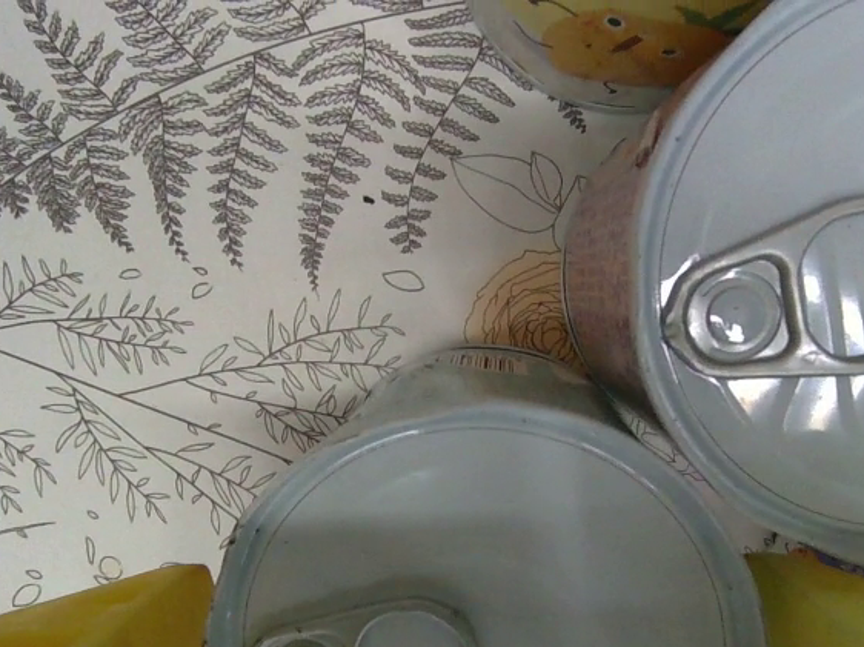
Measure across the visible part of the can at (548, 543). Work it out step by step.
Physical size ≈ 6.7 cm
Edge pixels: (229, 543), (731, 543)
Size in the image = 731 - 229 = 502 px
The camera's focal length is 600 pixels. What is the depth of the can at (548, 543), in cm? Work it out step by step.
Depth = focal length × physical size / size in the image = 600 × 6.7 / 502 = 8.0 cm
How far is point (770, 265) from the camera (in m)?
0.071
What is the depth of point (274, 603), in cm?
8.1
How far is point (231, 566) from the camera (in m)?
0.081
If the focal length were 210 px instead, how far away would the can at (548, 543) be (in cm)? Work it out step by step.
Depth = focal length × physical size / size in the image = 210 × 6.7 / 502 = 2.8 cm
